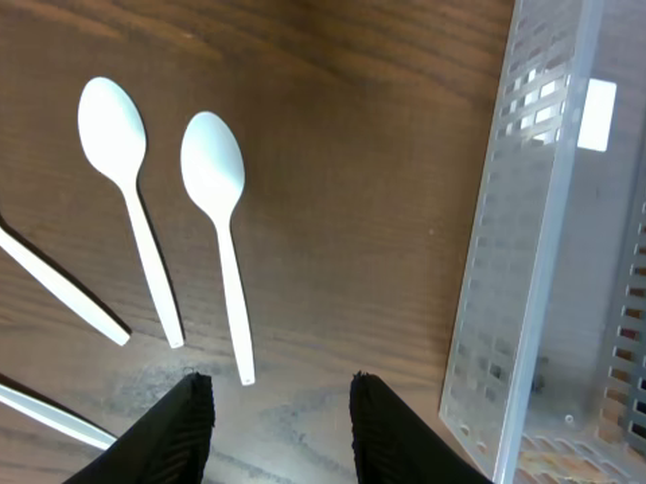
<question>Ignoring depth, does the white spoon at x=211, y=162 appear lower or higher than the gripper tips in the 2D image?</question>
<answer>The white spoon at x=211, y=162 is higher in the 2D image.</answer>
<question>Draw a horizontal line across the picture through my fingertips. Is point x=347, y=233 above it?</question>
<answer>Yes.</answer>
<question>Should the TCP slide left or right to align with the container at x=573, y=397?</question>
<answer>Right.</answer>
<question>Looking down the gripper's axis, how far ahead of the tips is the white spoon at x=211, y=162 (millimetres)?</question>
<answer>Roughly 192 mm.</answer>
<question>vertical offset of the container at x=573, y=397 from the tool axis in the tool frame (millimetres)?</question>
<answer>Looks like 150 mm down.</answer>
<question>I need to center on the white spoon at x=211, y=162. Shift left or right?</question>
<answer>That's left.</answer>
